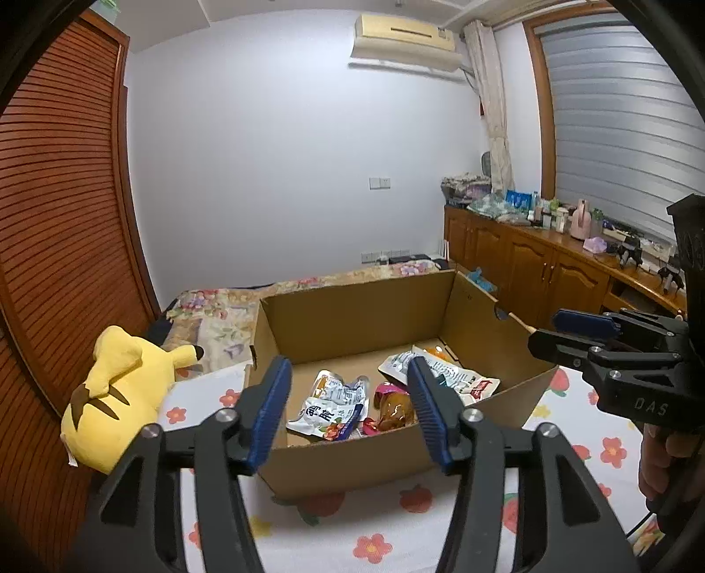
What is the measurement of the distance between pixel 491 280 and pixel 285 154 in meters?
1.733

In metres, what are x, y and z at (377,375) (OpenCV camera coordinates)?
(0.040, 0.123, 0.390)

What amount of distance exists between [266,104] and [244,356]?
1.706 metres

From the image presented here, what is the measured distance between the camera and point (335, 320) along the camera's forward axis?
0.400m

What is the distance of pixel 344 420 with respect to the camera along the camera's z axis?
29.8 cm

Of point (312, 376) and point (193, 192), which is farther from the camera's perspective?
point (193, 192)

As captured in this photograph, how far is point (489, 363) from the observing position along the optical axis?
1.071ft

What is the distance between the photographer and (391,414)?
288 mm

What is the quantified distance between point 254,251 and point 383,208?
1.060m

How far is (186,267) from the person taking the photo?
1.877 metres

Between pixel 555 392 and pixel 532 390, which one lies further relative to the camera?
pixel 555 392

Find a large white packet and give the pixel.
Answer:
[445, 375]

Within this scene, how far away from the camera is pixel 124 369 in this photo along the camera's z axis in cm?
43.5

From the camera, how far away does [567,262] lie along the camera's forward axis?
106.1 centimetres

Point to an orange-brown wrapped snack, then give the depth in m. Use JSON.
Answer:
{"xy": [394, 410], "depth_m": 0.292}

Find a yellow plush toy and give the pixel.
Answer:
(114, 392)

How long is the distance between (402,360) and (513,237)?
1.487 metres

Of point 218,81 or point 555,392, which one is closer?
point 555,392

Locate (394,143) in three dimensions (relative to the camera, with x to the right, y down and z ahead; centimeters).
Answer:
(33.6, -116.2, 185.9)

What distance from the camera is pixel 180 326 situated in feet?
3.164

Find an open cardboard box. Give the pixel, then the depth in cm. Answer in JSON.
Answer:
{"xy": [352, 318], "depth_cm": 40.4}
